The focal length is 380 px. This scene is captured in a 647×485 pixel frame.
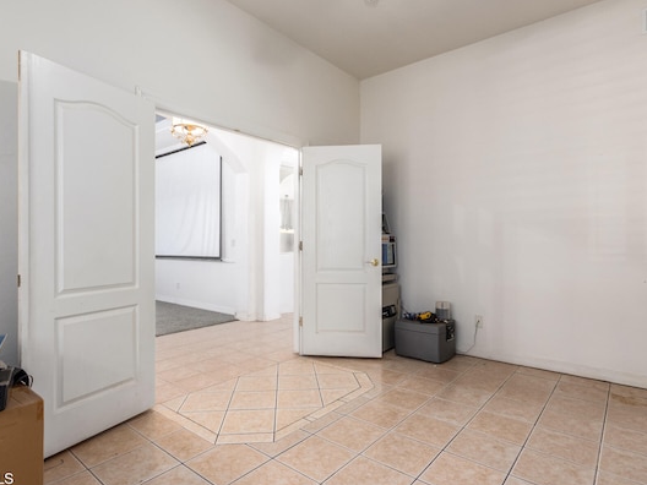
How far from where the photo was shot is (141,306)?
99.3 inches

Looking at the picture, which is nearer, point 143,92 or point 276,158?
point 143,92

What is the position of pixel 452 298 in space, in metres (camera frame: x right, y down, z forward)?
(1.37, 0.59, 4.07)

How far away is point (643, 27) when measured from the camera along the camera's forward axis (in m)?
3.08

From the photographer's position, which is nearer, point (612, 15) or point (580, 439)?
point (580, 439)

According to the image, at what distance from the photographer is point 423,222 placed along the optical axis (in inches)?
168

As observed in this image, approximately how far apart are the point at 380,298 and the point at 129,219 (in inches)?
97.0

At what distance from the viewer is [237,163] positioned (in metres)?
5.61

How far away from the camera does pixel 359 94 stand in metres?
4.81

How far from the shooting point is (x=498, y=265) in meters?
3.79

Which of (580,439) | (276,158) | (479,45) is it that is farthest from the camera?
(276,158)

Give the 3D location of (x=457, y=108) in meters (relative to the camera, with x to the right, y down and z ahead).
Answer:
(1.42, -1.42, 4.04)

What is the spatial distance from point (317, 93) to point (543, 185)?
8.03 feet

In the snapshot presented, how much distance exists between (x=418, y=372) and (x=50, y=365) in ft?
9.14

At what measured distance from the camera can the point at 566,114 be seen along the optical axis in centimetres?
342

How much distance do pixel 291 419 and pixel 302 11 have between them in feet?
10.9

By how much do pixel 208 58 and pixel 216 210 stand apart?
376 centimetres

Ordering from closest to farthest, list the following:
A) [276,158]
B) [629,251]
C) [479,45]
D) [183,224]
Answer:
[629,251]
[479,45]
[276,158]
[183,224]

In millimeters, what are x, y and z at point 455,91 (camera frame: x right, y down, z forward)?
(1395, -1607, 4050)

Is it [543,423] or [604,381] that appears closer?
[543,423]

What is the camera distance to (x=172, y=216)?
294 inches

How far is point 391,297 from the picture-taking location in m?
4.24

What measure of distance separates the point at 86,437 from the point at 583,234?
13.1 feet
